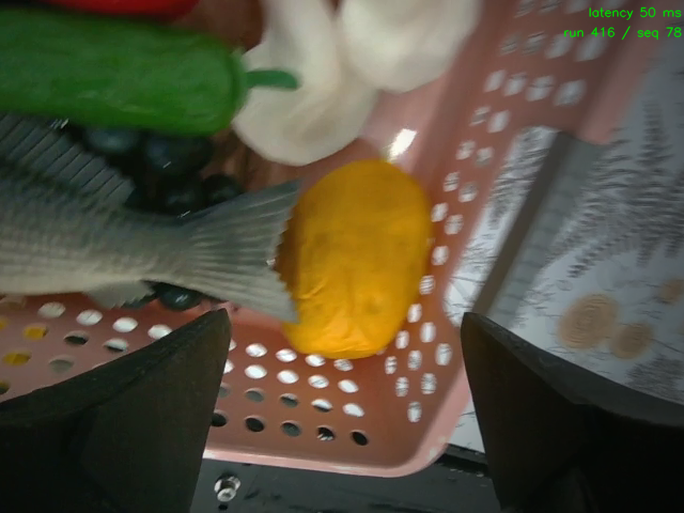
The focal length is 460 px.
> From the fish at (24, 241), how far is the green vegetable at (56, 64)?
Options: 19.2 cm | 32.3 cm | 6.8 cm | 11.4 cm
6.8 cm
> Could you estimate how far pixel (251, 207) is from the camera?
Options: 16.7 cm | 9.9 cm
16.7 cm
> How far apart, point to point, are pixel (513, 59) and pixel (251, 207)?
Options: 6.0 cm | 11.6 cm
11.6 cm
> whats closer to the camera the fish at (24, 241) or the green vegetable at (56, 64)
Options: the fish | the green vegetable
the green vegetable
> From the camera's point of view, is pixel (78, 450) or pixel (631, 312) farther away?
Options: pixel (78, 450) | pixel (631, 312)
pixel (631, 312)
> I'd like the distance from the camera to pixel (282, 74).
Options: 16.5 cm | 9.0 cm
16.5 cm
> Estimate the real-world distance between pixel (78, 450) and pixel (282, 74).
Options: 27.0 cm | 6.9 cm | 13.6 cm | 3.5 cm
13.6 cm
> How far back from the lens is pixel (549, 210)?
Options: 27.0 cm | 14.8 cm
14.8 cm
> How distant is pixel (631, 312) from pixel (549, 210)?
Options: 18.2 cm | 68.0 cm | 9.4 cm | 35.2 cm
18.2 cm
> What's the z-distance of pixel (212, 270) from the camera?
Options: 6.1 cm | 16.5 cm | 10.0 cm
16.5 cm
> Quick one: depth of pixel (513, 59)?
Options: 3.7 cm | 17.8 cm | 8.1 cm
17.8 cm
